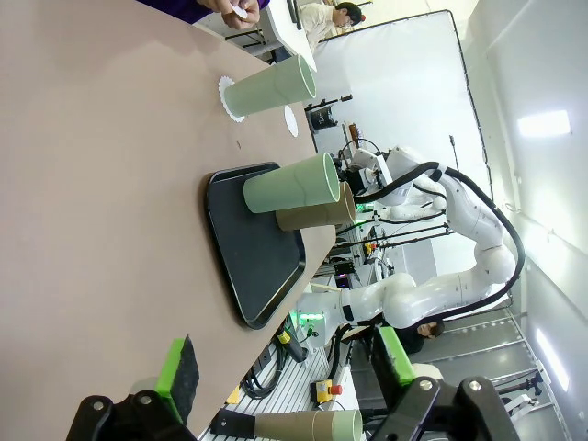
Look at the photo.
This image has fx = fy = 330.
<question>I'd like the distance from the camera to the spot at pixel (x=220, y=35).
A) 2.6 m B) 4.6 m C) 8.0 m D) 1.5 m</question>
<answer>A</answer>
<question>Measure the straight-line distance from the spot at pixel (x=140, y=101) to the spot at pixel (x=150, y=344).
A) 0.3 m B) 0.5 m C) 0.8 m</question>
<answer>A</answer>
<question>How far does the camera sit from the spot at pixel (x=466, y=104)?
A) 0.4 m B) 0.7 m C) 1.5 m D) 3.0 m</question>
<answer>D</answer>
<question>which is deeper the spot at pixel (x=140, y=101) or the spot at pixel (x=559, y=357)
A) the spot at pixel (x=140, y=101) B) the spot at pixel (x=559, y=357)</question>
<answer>B</answer>
